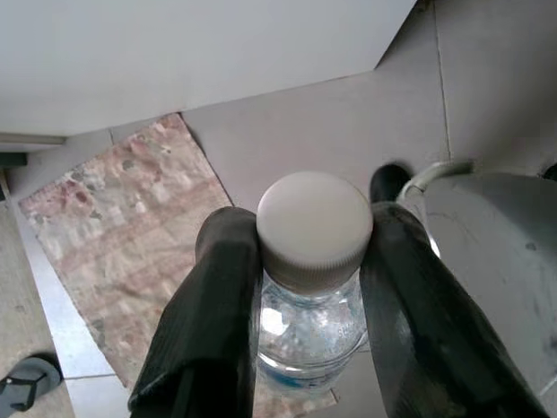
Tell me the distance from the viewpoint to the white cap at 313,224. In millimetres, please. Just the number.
81
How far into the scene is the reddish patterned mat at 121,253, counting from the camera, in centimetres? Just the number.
73.2
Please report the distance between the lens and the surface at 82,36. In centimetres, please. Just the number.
25.2
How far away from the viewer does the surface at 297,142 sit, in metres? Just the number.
0.639
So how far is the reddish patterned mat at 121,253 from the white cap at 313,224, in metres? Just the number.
0.732
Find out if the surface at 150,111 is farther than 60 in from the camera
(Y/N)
N.
